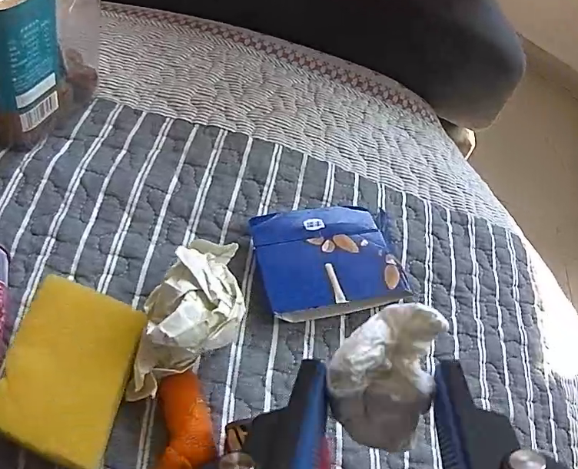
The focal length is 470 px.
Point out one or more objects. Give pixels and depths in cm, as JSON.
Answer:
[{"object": "grey striped quilt", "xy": [154, 181], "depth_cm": 30.1}, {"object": "yellow sponge", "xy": [66, 365], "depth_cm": 19.5}, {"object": "crumpled white tissue ball", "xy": [385, 377], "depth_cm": 11.3}, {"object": "orange peel", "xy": [185, 427], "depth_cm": 20.9}, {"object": "blue snack box", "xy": [323, 273], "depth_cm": 28.6}]

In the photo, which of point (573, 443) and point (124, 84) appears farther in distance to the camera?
point (124, 84)

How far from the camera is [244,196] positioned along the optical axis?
12.50 inches

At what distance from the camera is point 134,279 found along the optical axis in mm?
266

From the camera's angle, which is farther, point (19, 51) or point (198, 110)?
point (198, 110)

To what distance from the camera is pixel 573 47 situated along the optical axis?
1.272 metres

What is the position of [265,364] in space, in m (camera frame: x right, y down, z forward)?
(-0.015, 0.073, 0.263)

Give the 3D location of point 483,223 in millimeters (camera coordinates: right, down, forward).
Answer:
(163, -10, 374)

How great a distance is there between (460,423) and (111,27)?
413 mm

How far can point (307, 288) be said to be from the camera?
27.8cm

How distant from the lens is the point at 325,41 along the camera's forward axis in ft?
1.426

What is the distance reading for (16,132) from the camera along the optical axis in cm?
27.1

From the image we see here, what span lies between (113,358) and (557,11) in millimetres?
1549

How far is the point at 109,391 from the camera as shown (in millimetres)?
196

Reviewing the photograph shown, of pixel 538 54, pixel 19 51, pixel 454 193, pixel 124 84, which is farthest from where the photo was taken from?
pixel 538 54

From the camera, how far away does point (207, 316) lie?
20.8 centimetres

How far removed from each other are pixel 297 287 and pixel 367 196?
0.352ft

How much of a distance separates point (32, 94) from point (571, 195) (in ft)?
3.631
